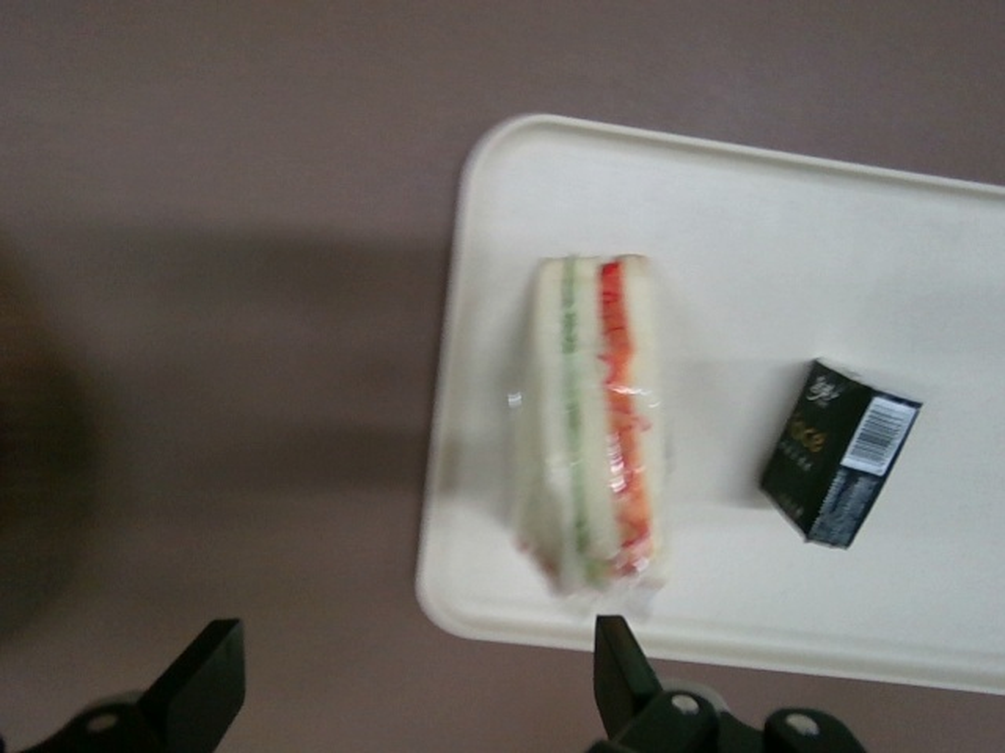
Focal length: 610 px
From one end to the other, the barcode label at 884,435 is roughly three centimetres.
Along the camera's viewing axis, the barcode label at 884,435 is twenty-six centimetres out.
